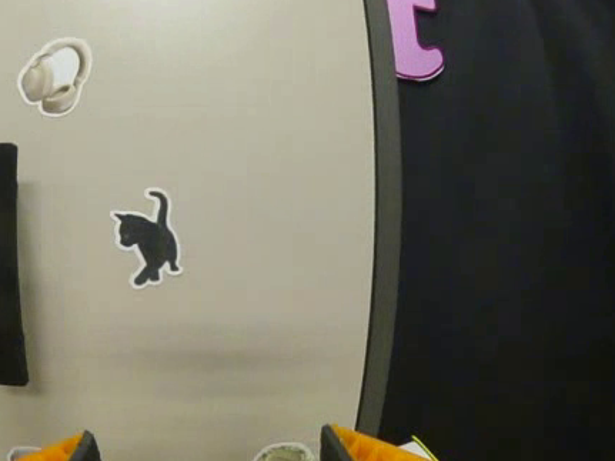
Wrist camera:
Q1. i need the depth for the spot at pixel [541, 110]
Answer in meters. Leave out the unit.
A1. 0.847

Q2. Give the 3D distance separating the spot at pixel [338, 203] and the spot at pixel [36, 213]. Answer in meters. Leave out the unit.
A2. 0.174

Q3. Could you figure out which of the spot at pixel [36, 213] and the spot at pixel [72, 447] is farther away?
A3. spot at pixel [36, 213]

